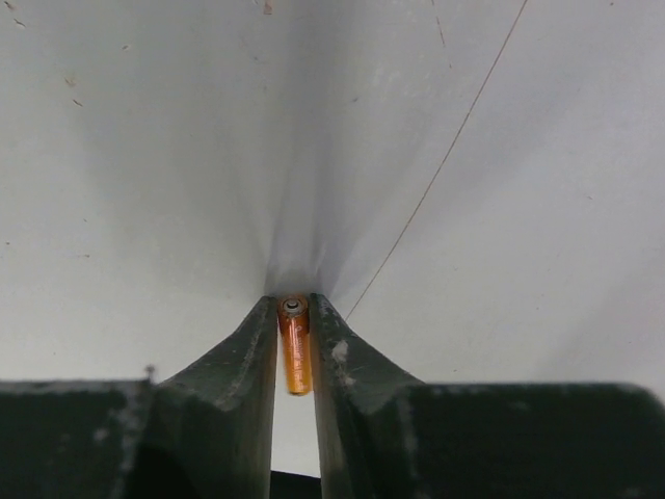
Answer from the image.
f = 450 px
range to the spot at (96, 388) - 3.2 centimetres
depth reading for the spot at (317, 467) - 21.8 centimetres
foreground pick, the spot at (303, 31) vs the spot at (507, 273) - the spot at (303, 31)
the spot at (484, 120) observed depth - 11.7 centimetres
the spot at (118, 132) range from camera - 11.0 centimetres
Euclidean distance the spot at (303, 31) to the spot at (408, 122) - 3.4 centimetres
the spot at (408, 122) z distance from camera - 11.6 centimetres
